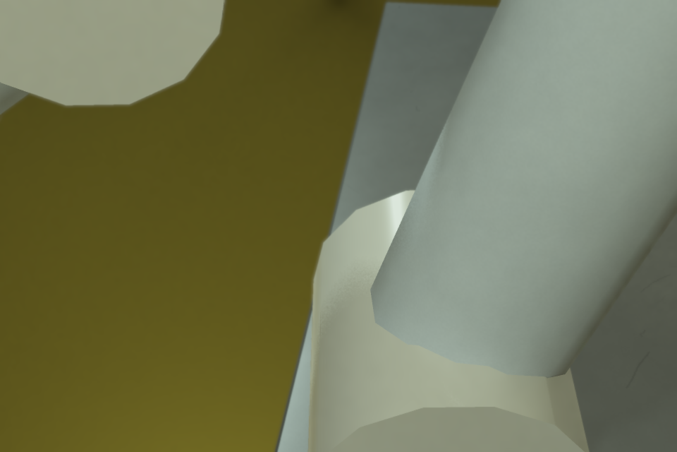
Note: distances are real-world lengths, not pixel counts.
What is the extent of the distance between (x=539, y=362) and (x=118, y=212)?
1.751 metres

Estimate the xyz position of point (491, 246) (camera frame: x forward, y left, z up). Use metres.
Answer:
(0.262, -0.041, -0.006)

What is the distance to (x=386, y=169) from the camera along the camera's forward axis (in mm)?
682

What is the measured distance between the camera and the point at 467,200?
0.861ft

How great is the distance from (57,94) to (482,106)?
0.133 metres

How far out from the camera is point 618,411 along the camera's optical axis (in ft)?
1.703

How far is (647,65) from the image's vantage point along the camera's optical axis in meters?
0.219

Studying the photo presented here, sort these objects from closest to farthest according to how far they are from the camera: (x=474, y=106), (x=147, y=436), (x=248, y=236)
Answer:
(x=474, y=106)
(x=147, y=436)
(x=248, y=236)

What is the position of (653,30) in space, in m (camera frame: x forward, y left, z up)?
(0.214, -0.069, 0.043)

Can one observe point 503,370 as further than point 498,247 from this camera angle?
Yes

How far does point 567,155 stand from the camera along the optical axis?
238mm

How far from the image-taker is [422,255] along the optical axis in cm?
28.2

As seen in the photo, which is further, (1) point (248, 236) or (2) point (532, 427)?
(1) point (248, 236)

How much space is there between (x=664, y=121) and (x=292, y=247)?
1.652m

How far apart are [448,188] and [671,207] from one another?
0.059 metres

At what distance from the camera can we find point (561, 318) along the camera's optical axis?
273 mm

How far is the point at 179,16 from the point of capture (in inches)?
11.14

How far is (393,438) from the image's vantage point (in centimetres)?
28.4

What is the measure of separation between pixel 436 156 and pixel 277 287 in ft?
5.000

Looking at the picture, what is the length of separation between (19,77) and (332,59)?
210.8cm

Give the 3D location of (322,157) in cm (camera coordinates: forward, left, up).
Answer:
(207.9, 3.4, 14.4)

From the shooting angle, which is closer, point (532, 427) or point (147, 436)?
point (532, 427)

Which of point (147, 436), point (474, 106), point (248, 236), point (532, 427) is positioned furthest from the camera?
point (248, 236)
